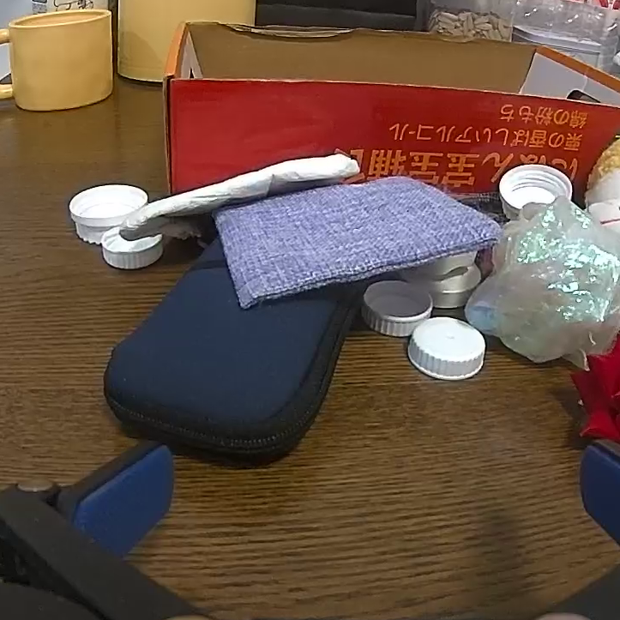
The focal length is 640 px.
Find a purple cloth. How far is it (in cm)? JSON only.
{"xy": [352, 239], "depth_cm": 23.3}
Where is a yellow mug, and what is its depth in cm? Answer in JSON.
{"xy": [57, 59], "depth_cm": 46.4}
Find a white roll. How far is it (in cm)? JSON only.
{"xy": [245, 192], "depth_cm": 27.1}
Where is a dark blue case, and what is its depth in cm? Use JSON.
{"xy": [224, 364], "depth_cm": 19.5}
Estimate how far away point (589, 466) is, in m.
0.132
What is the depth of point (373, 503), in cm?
18.8
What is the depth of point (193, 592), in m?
0.153
